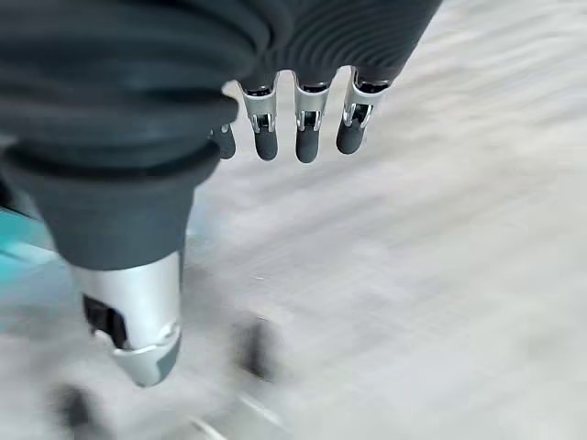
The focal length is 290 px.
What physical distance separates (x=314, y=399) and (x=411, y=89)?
0.846 metres

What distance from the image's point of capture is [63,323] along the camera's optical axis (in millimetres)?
588

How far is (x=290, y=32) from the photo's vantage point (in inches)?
2.96

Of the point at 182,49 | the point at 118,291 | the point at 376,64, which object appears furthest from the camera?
the point at 376,64

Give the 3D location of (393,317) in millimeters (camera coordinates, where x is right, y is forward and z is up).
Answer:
(239, 610, -177)

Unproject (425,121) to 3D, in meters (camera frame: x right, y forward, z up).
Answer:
(0.397, 0.798, 0.307)

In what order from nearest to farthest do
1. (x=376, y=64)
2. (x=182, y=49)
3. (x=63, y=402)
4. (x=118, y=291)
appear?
1. (x=182, y=49)
2. (x=118, y=291)
3. (x=376, y=64)
4. (x=63, y=402)

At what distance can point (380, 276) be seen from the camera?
2.097 feet

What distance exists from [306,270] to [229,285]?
0.171 m

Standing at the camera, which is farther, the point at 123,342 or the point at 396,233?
the point at 396,233

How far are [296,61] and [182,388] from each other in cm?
61.0

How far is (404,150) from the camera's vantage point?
0.760 metres

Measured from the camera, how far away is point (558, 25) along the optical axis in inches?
37.55

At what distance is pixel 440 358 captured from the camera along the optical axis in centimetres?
58.6

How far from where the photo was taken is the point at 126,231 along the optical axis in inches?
2.40

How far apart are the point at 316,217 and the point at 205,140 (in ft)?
2.058

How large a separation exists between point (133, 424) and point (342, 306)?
0.454 meters

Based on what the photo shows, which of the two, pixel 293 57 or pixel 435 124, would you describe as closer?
pixel 293 57

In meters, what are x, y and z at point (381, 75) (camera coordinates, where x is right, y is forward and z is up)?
(0.036, 0.103, 0.056)

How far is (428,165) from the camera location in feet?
2.444

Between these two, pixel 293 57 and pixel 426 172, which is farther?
pixel 426 172

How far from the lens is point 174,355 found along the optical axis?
10.6cm

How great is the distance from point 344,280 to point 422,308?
171 millimetres
